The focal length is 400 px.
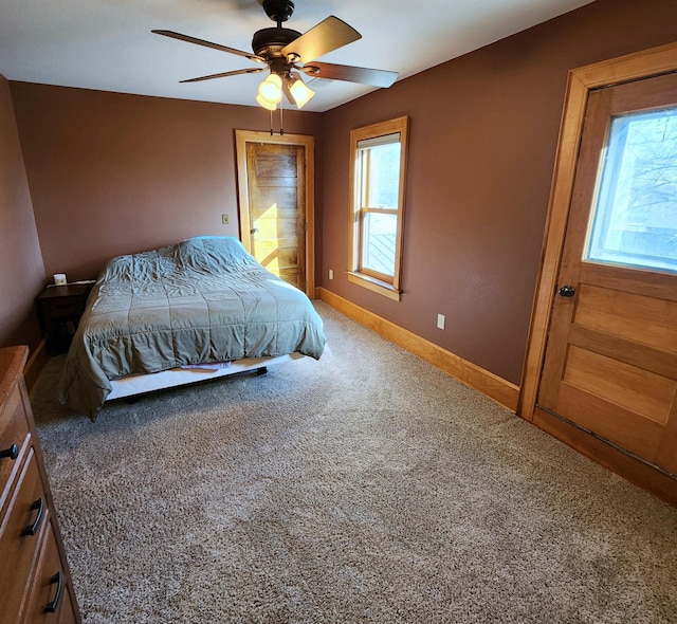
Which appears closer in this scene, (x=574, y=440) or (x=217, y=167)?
(x=574, y=440)

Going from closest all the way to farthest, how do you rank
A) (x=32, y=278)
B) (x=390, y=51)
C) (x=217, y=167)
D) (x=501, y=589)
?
(x=501, y=589) → (x=390, y=51) → (x=32, y=278) → (x=217, y=167)

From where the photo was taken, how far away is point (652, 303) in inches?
75.1

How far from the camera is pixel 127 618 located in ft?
4.48

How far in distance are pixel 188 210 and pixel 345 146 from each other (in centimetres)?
184

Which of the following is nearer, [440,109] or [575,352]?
[575,352]

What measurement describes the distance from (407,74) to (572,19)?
1.36 metres

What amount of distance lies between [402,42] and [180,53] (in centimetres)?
148

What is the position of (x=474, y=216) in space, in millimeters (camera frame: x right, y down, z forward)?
(967, -681, 2830)

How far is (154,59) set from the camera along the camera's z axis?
9.23 feet

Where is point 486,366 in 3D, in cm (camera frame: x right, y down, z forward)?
(107, 39, 288)

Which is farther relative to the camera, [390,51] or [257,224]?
[257,224]

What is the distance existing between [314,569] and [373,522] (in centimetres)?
34

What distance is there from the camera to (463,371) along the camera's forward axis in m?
3.06

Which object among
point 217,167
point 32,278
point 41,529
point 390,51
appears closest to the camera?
point 41,529

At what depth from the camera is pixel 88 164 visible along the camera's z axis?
3.79 meters

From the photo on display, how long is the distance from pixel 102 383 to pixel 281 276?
116 inches

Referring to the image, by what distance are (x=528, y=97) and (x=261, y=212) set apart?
3.12m

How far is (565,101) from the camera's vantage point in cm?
214

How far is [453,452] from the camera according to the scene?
2254 millimetres

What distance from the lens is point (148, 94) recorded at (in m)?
3.85

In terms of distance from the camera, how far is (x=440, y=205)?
3.13 metres

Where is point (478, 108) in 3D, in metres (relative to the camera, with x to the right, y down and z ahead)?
(0.95, -1.37, 2.69)
